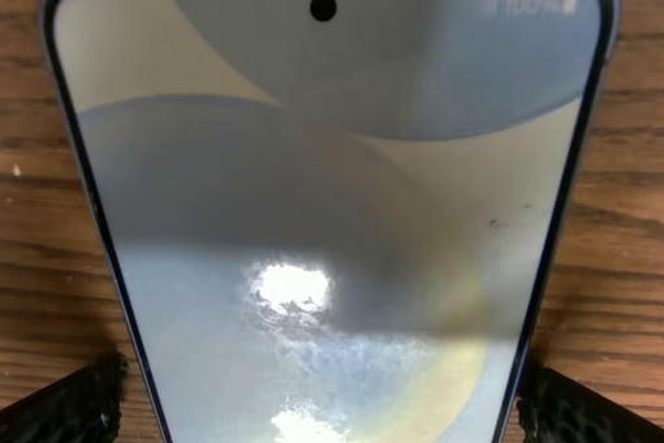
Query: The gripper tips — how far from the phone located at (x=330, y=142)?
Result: 6 cm.
